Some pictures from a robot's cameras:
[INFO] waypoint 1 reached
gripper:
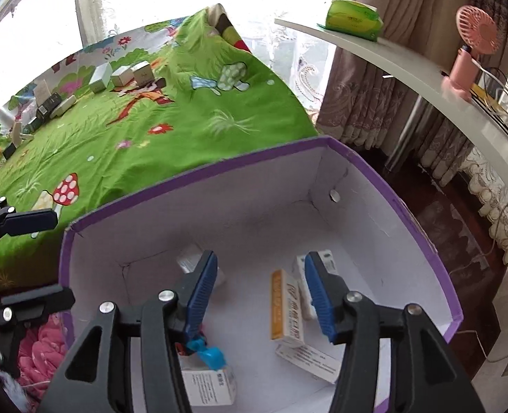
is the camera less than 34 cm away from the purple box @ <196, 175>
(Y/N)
Y

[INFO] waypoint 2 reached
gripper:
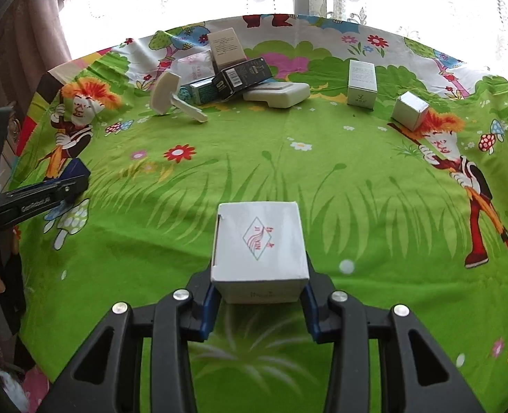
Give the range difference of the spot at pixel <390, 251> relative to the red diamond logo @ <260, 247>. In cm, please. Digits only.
3.2

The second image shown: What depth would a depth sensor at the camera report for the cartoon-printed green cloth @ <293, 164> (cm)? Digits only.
18.6

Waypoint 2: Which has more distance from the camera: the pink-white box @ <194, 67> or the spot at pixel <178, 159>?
pink-white box @ <194, 67>

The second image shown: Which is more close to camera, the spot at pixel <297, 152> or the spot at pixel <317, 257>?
spot at pixel <317, 257>

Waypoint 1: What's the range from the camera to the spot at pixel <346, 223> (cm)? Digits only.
25.2

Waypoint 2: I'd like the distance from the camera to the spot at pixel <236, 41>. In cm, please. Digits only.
29.2

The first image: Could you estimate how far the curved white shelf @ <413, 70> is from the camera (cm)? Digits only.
19.9

